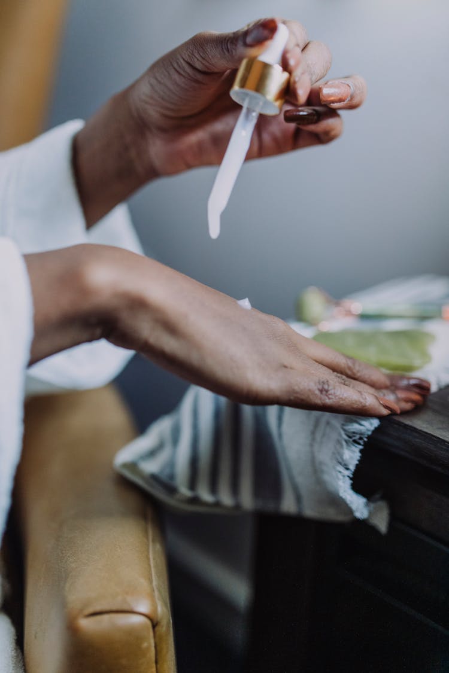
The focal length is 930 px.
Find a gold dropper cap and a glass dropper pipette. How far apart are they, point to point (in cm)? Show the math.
Gold dropper cap: at (260, 86), depth ≈ 40.5 cm
Glass dropper pipette: at (248, 118), depth ≈ 43.4 cm
Difference across the image ≈ 0.9 cm
Depth difference = 43.4 - 40.5 = 2.9 cm
Straight-line distance = √(difference across the image² + depth difference²) = √(0.9² + 2.9²) = 3.0 cm
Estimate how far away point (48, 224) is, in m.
0.603
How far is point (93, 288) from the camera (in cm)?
39.6
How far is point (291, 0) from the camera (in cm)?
64.9
